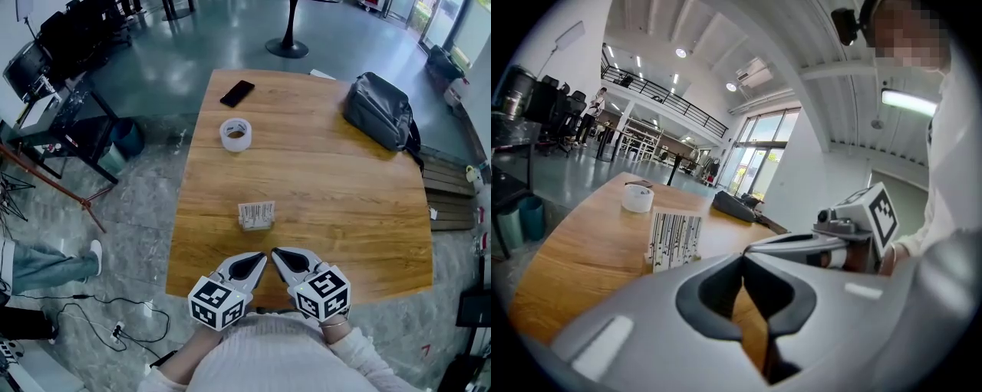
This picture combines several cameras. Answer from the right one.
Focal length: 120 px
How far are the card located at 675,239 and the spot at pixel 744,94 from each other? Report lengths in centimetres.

approx 647.6 cm

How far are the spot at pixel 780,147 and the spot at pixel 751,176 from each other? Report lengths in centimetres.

approx 151.2 cm

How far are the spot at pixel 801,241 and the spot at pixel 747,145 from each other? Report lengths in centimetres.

approx 540.2 cm

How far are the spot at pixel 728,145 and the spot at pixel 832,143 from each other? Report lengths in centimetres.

approx 437.5 cm

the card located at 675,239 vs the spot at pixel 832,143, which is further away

My answer is the spot at pixel 832,143.

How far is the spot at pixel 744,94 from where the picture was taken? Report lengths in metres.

4.426 m, roughly.

